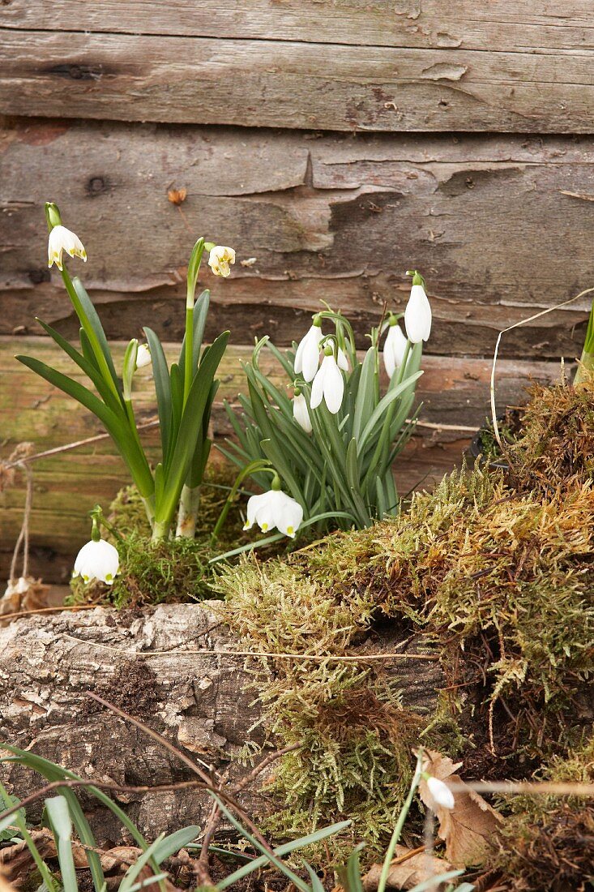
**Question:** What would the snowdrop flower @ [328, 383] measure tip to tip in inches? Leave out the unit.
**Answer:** 1.0

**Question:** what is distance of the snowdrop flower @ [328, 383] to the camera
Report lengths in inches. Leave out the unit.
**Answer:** 15.0

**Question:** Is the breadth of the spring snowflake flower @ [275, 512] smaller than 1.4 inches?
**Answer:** yes

